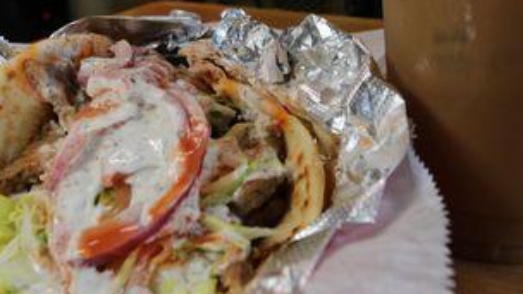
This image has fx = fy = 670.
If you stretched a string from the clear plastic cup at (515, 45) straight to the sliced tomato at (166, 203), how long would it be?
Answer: 12 centimetres
